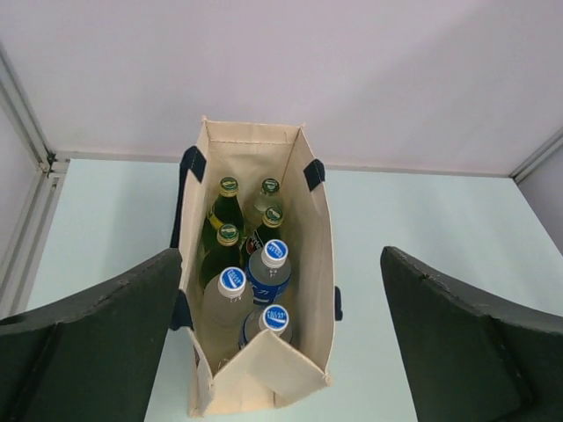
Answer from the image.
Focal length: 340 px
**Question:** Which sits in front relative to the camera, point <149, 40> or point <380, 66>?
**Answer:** point <149, 40>

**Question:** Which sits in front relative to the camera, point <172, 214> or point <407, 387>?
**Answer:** point <407, 387>

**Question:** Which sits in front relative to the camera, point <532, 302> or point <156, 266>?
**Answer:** point <156, 266>

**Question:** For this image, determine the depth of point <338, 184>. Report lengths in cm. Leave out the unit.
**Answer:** 79.6

